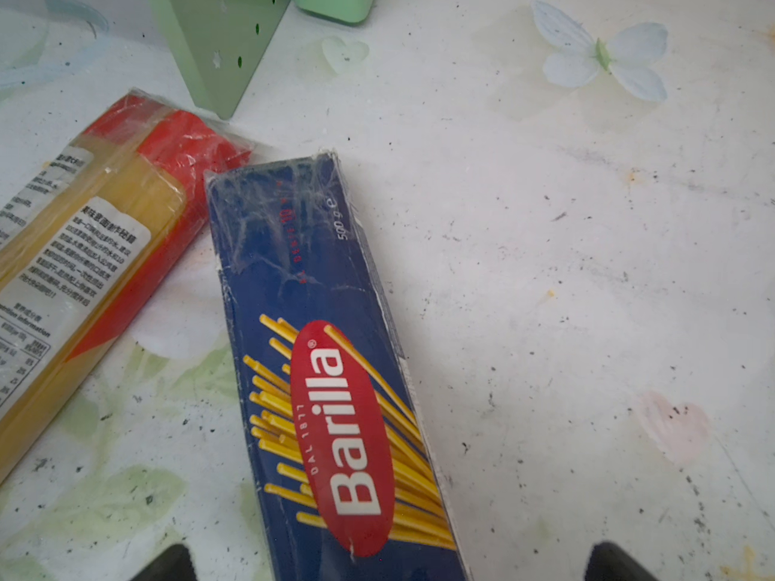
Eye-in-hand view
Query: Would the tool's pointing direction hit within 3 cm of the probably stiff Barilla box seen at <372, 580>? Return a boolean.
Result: false
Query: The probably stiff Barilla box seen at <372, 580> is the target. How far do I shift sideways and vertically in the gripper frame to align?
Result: Shift 0.5 cm to the left and 4.2 cm down.
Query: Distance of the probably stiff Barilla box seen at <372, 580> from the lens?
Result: Maybe 13.5 cm.
